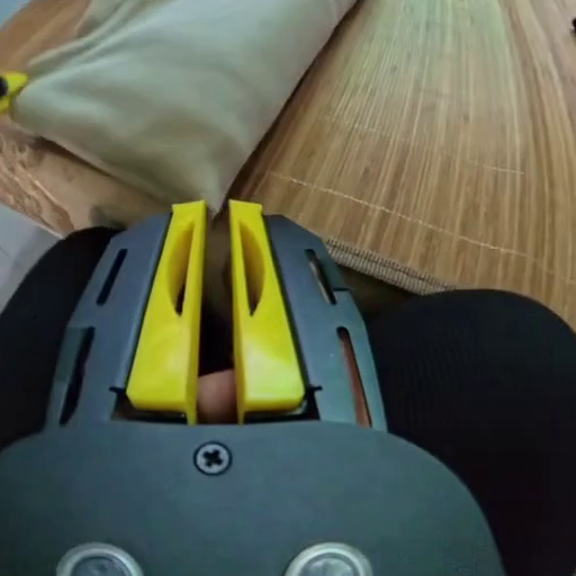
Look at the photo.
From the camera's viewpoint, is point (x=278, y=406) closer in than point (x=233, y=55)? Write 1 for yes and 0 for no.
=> 1
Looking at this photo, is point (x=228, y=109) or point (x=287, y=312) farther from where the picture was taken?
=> point (x=228, y=109)
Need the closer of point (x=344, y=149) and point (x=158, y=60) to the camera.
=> point (x=158, y=60)
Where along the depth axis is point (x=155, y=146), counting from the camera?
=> 0.158 m
